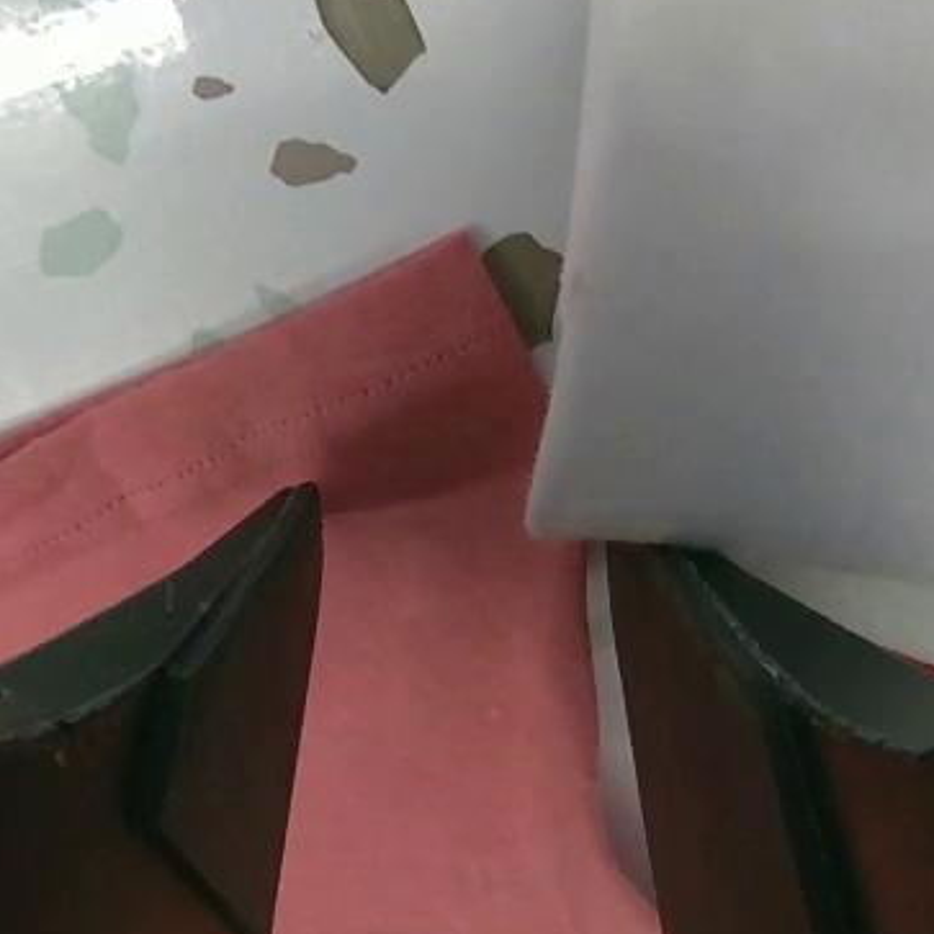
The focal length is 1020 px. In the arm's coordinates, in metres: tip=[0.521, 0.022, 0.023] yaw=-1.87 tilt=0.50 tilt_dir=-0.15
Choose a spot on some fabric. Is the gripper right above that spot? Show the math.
Fabric: at (917, 312)
Where the gripper would land: (465, 491)
Offset right in the picture ≈ 0.050 m
Offset up in the picture ≈ 0.042 m
Picture right, in the arm's axes = (cos(yaw), sin(yaw)) = (cos(-1.87), sin(-1.87)) = (-0.295, -0.956)
Picture up, in the arm's axes = (-sin(yaw), cos(yaw)) = (0.956, -0.295)
Move = offset right * picture right + offset up * picture up = 0.050 * (-0.295, -0.956) + 0.042 * (0.956, -0.295) = (0.025, -0.060) m
Goal = tip + move = (0.521, 0.022) + (0.025, -0.060) = (0.546, -0.038) m
Distance to move = sqrt(0.025^2 + (-0.060)^2) = 0.065 m
Lined up (within 0.02 m)? 0.065 >= 0.02, so no
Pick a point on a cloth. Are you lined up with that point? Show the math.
Cloth: at (446, 863)
Where the gripper would land: (465, 491)
Offset right in the picture ≈ -0.004 m
Offset up in the picture ≈ -0.084 m
Picture right, in the arm's axes = (cos(yaw), sin(yaw)) = (cos(-1.87), sin(-1.87)) = (-0.295, -0.956)
Picture up, in the arm's axes = (-sin(yaw), cos(yaw)) = (0.956, -0.295)
Move = offset right * picture right + offset up * picture up = -0.004 * (-0.295, -0.956) + (-0.084) * (0.956, -0.295) = (-0.079, 0.029) m
Goal = tip + move = (0.521, 0.022) + (-0.079, 0.029) = (0.442, 0.051) m
Distance to move = sqrt((-0.079)^2 + 0.029^2) = 0.084 m
Lined up (within 0.02 m)? 0.084 >= 0.02, so no
